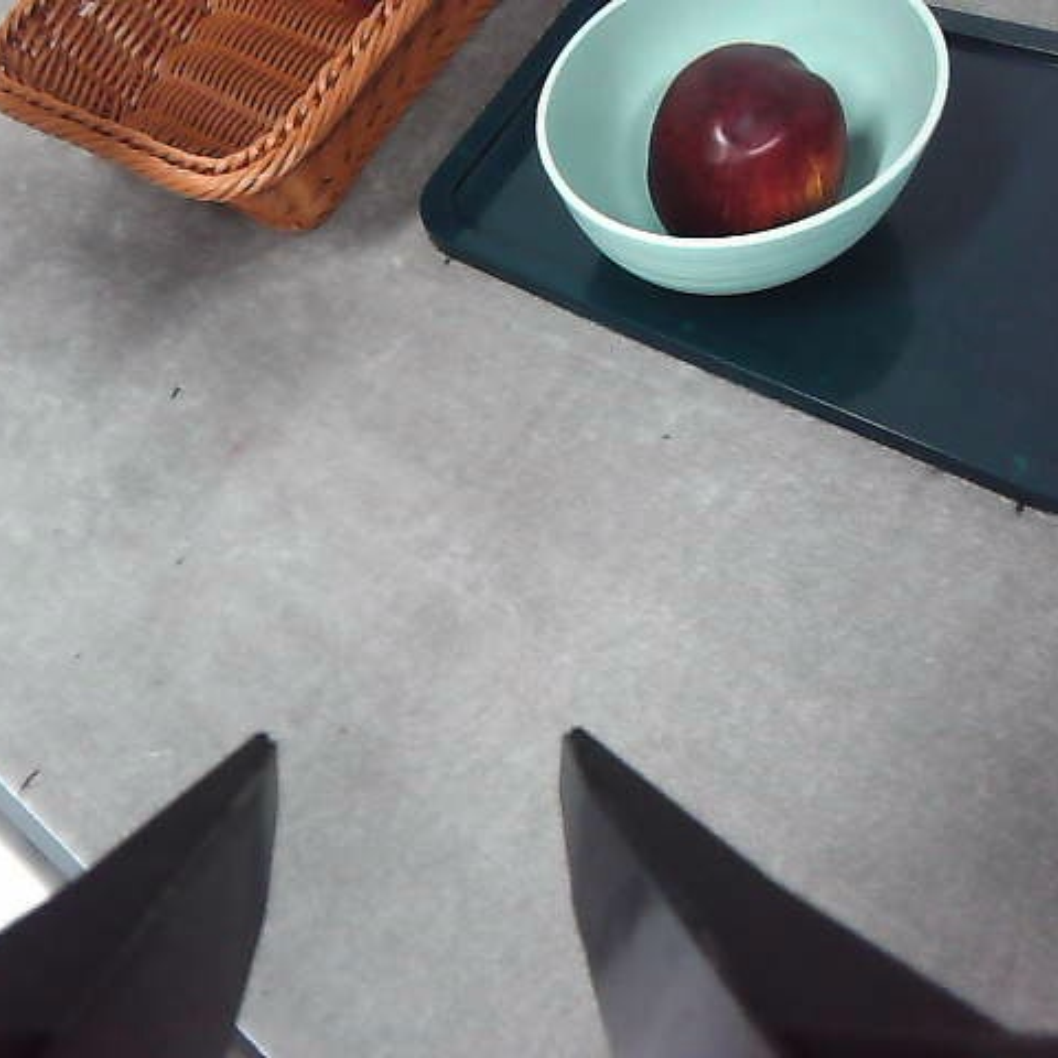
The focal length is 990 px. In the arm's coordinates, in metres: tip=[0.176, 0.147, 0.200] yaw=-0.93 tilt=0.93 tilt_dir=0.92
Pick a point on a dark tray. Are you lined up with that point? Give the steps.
Dark tray: at (948, 340)
Going straight down, the gripper lands at: (640, 941)
Error right in the picture: about 0.113 m
Error up in the picture: about 0.169 m
Picture right, in the arm's axes = (cos(yaw), sin(yaw)) = (cos(-0.93), sin(-0.93)) = (0.598, -0.802)
Picture up, in the arm's axes = (-sin(yaw), cos(yaw)) = (0.802, 0.598)
Move = error right * picture right + error up * picture up = 0.113 * (0.598, -0.802) + 0.169 * (0.802, 0.598) = (0.203, 0.010) m
Target = tip + move = (0.176, 0.147) + (0.203, 0.010) = (0.379, 0.157) m
Distance to move = sqrt(0.203^2 + 0.010^2) = 0.203 m
Lined up (within 0.02 m)? 0.203 >= 0.02, so no
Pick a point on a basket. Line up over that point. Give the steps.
Basket: at (252, 104)
Going straight down, the gripper lands at: (640, 941)
Error right in the picture: about -0.133 m
Error up in the picture: about 0.352 m
Picture right, in the arm's axes = (cos(yaw), sin(yaw)) = (cos(-0.93), sin(-0.93)) = (0.598, -0.802)
Picture up, in the arm's axes = (-sin(yaw), cos(yaw)) = (0.802, 0.598)
Move = error right * picture right + error up * picture up = -0.133 * (0.598, -0.802) + 0.352 * (0.802, 0.598) = (0.203, 0.317) m
Target = tip + move = (0.176, 0.147) + (0.203, 0.317) = (0.379, 0.464) m
Distance to move = sqrt(0.203^2 + 0.317^2) = 0.376 m
Lined up before the move (within 0.02 m)? 0.376 >= 0.02, so no
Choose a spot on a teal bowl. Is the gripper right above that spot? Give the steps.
Teal bowl: at (878, 49)
Going straight down, the gripper lands at: (640, 941)
Error right in the picture: about 0.108 m
Error up in the picture: about 0.253 m
Picture right, in the arm's axes = (cos(yaw), sin(yaw)) = (cos(-0.93), sin(-0.93)) = (0.598, -0.802)
Picture up, in the arm's axes = (-sin(yaw), cos(yaw)) = (0.802, 0.598)
Move = error right * picture right + error up * picture up = 0.108 * (0.598, -0.802) + 0.253 * (0.802, 0.598) = (0.267, 0.065) m
Target = tip + move = (0.176, 0.147) + (0.267, 0.065) = (0.443, 0.212) m
Distance to move = sqrt(0.267^2 + 0.065^2) = 0.275 m
Lined up (within 0.02 m)? 0.275 >= 0.02, so no
